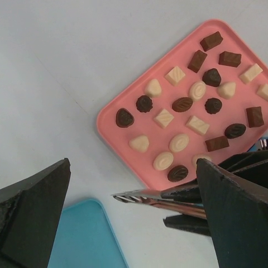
camera to point (137, 147) distance pls
Use mm. Roughly is fine.
Answer:
370 mm
So how far away from us is the chocolate seen at (182, 104) in this picture in mm? Roughly is fine.
Answer:
374 mm
Need depth of point (55, 43) from the camera. Use mm. Roughly is fine.
Answer:
386 mm
What's the z-distance of point (70, 34) from the camera in mm? Roughly is fine.
Answer:
389 mm
For this image, determine the depth of point (124, 218). Use mm. Roughly is fine.
Answer:
365 mm
What's the depth to point (143, 113) in mm? Roughly is fine.
Answer:
381 mm
